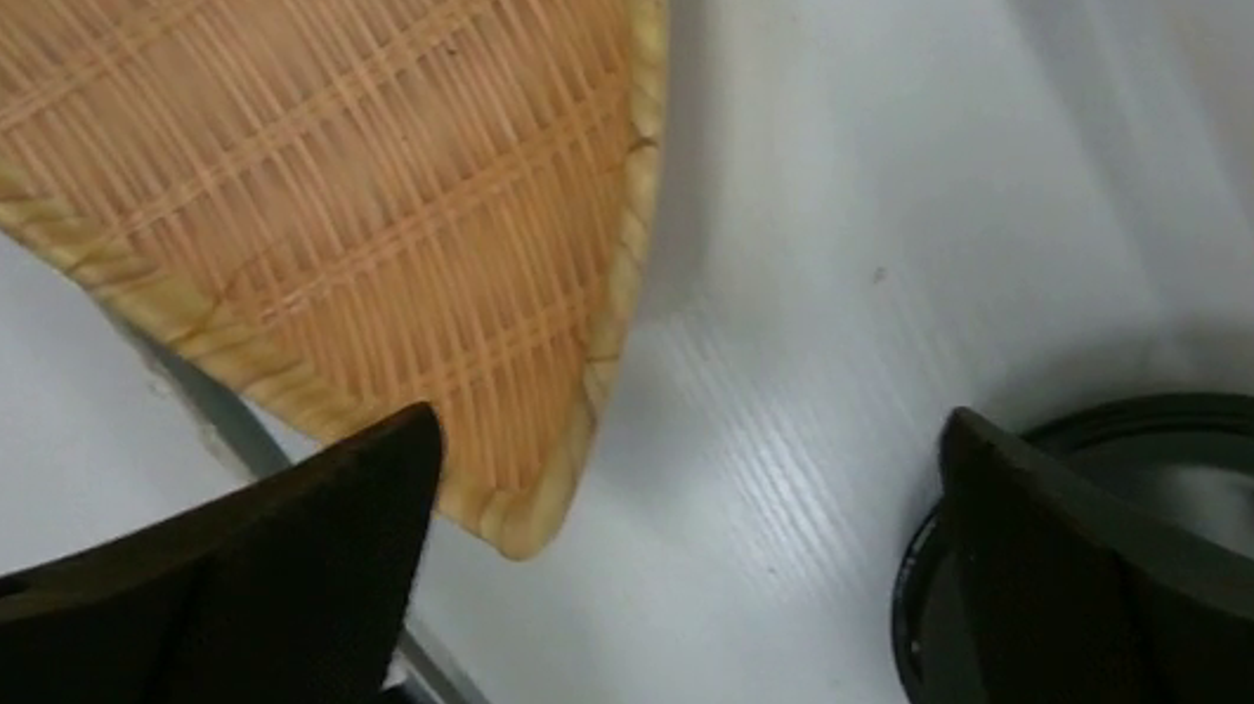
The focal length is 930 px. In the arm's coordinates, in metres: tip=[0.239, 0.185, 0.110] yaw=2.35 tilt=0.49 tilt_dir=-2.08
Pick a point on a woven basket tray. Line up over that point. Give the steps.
Woven basket tray: pixel (308, 22)
Where the gripper would land: (764, 229)
Offset right in the image ≈ -0.116 m
Offset up in the image ≈ 0.051 m
Image right, in the arm's axes = (cos(yaw), sin(yaw)) = (cos(2.35), sin(2.35)) = (-0.703, 0.711)
Image up, in the arm's axes = (-sin(yaw), cos(yaw)) = (-0.711, -0.703)
Move = offset right × image right + offset up × image up = -0.116 × (-0.703, 0.711) + 0.051 × (-0.711, -0.703) = (0.045, -0.118) m
Goal = tip + move = (0.239, 0.185) + (0.045, -0.118) = (0.284, 0.067) m
Length of the move = √(0.045² + (-0.118)²) = 0.126 m
Lined up before moving (within 0.02 m)? 0.126 ≥ 0.02, so no
